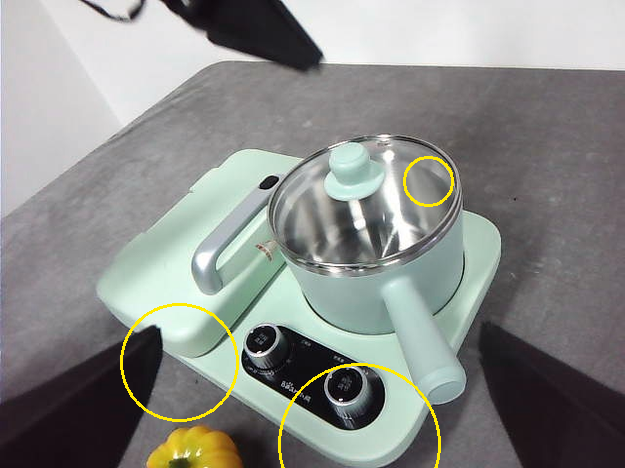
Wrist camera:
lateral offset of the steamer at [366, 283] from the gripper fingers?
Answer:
3.3 centimetres to the right
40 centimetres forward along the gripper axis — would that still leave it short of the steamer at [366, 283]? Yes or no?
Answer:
No
